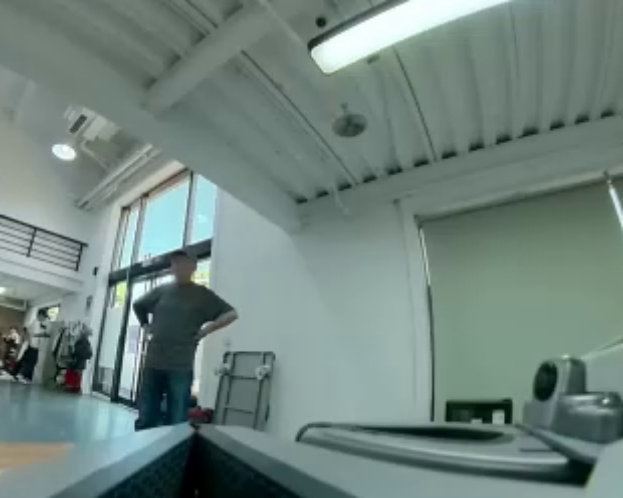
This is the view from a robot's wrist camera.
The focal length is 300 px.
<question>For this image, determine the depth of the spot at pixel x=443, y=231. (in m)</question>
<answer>Approx. 2.910 m</answer>
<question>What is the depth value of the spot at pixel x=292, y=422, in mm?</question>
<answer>Approx. 2661 mm</answer>
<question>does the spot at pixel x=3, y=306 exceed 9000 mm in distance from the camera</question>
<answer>No</answer>
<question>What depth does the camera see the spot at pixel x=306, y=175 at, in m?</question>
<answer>Approx. 2.906 m</answer>
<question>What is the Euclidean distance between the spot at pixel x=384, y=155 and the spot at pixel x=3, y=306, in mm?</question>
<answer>Approx. 8270 mm</answer>
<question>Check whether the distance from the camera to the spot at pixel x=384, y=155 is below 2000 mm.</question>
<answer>No</answer>
